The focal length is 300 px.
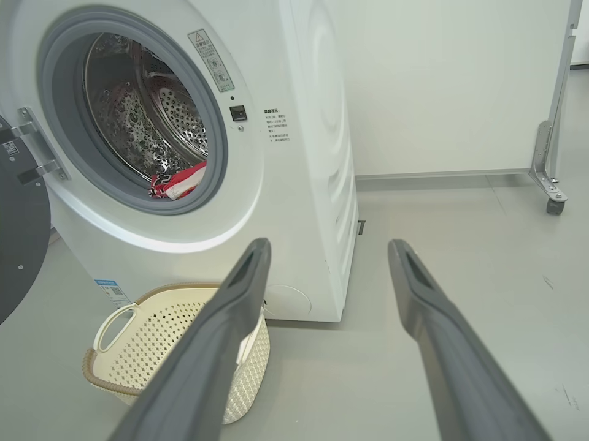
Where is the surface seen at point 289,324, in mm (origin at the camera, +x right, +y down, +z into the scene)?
(-10, 219, 637)

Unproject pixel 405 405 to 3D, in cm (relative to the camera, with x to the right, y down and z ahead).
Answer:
(17.4, 29.1, 45.8)

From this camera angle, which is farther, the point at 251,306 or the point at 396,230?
the point at 396,230

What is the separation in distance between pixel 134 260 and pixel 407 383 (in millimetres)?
552

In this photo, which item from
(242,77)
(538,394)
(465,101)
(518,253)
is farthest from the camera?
(465,101)

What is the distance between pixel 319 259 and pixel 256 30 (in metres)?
0.34

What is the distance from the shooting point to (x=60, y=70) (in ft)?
1.50

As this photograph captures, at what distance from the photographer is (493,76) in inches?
29.43

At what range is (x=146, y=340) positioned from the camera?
596 mm

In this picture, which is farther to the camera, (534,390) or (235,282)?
(534,390)

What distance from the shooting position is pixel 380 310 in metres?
0.62

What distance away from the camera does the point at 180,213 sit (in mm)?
540

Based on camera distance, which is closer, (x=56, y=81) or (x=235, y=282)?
(x=235, y=282)

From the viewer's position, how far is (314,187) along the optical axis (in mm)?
433

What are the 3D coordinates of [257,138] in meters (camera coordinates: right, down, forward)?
(-0.050, -0.113, 0.421)

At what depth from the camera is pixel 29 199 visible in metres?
0.50

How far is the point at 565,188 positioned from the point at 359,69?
73.2 centimetres

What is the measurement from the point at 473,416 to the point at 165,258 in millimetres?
602

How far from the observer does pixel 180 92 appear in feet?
2.23

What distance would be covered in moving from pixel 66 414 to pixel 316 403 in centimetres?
46.3

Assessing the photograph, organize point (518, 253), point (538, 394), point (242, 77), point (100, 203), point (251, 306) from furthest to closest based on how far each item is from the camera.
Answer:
point (518, 253), point (100, 203), point (538, 394), point (242, 77), point (251, 306)

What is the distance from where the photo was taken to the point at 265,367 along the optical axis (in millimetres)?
547

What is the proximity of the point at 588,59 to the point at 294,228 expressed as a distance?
117.28 inches
